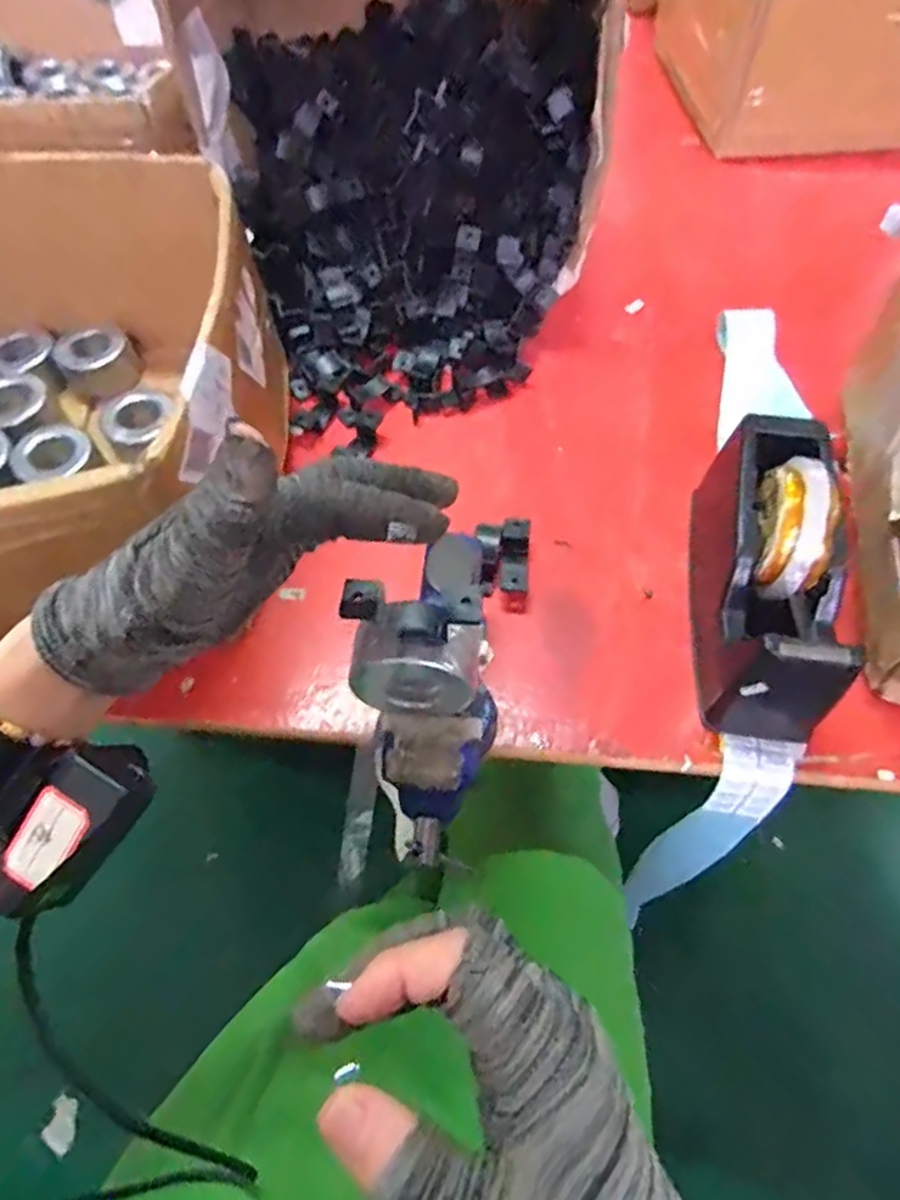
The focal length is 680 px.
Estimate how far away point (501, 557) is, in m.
0.493
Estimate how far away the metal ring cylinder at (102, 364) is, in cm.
60.6
